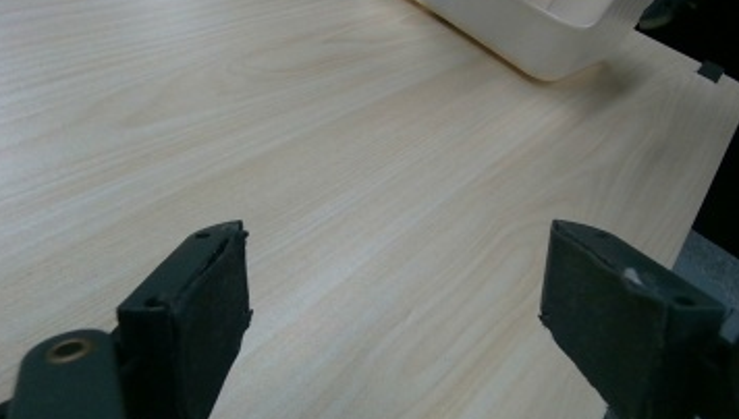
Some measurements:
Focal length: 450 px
Operator: Give the depth of the point at (603,417) relative to the camera.
Robot: About 18.1 centimeters
Operator: what is distance of the tray at pixel (532,32) to the camera
Robot: About 33.5 centimeters
Operator: depth of the point at (268,179)
Robot: About 22.2 centimeters
Operator: The point at (717,94) — depth?
Robot: About 43.5 centimeters
Operator: Work out how far the point at (683,127) is from the camera's viewpoint.
Robot: About 36.8 centimeters
Operator: Could you check which is nearer to the camera, the point at (185,202) or the point at (455,216)?
Robot: The point at (185,202)
Operator: Find the distance between the point at (123,289) and the camera.
Robot: About 16.6 centimeters
